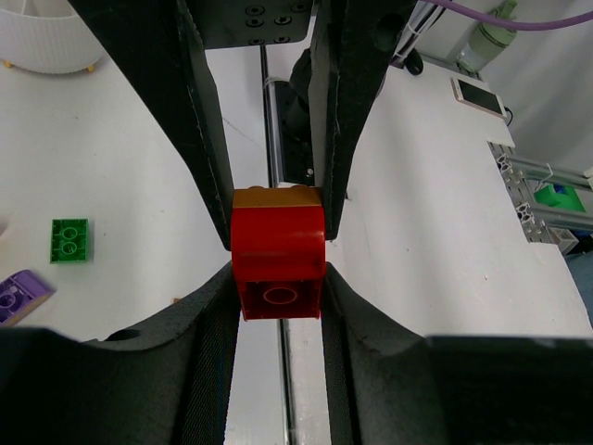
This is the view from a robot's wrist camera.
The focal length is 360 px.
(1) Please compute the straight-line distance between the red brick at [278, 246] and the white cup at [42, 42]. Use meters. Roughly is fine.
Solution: approximately 0.44 meters
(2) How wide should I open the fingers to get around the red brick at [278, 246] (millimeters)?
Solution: approximately 31 millimeters
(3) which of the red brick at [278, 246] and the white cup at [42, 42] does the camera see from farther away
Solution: the white cup
